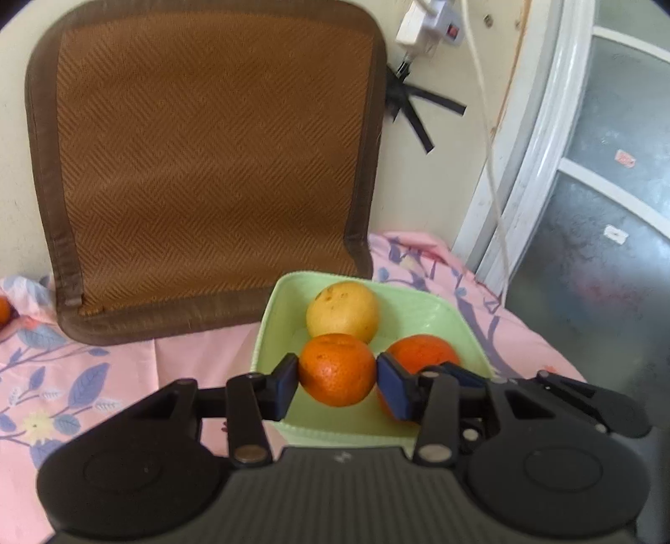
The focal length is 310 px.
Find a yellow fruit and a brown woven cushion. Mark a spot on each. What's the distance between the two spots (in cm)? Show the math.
Yellow fruit: pixel (342, 312), depth ≈ 24.6 cm
Brown woven cushion: pixel (209, 159), depth ≈ 26.2 cm
Offset across the image ≈ 19.2 cm
Depth offset = 26.2 − 24.6 = 1.6 cm
Total distance = √(offset across the image² + depth offset²) = √(19.2² + 1.6²) = 19.3 cm
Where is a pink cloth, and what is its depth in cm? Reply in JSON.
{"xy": [84, 376], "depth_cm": 17.7}
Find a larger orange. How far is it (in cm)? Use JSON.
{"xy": [423, 354], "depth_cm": 20.2}
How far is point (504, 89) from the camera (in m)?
0.415
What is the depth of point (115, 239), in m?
0.254
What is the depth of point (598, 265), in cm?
36.3
